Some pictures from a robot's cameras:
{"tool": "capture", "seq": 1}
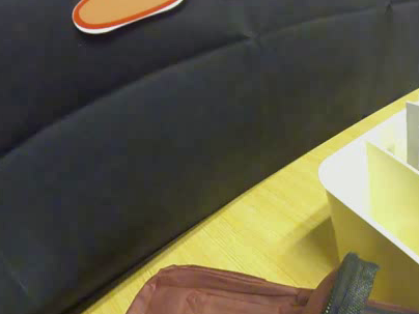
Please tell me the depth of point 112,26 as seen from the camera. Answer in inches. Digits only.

12.7

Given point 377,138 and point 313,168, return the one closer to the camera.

point 377,138

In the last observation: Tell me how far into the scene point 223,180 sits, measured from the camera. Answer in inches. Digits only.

20.8

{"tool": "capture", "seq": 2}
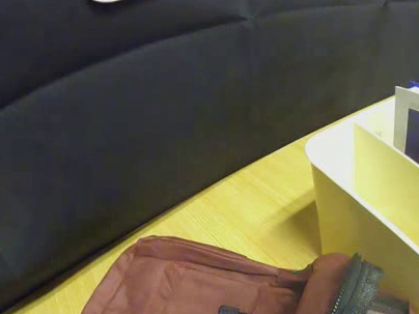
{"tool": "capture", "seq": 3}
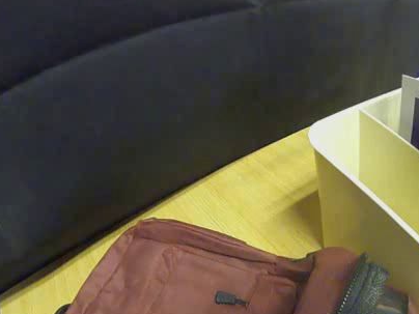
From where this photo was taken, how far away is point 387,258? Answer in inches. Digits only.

11.4

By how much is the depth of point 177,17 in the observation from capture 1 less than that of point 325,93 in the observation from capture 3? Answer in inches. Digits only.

9.1

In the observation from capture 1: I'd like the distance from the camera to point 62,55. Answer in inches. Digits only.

12.4

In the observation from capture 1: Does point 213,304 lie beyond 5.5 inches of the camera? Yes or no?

yes

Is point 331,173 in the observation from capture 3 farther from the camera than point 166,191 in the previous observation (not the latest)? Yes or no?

no

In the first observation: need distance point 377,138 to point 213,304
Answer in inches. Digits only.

11.9

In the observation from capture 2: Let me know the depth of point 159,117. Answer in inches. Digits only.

17.3

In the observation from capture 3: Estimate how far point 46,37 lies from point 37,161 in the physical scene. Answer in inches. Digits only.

6.8

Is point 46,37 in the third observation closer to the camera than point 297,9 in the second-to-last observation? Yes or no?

yes

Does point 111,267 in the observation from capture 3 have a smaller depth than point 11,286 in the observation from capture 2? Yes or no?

yes

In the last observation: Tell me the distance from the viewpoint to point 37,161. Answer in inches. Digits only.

15.0

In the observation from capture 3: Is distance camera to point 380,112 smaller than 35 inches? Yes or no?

yes

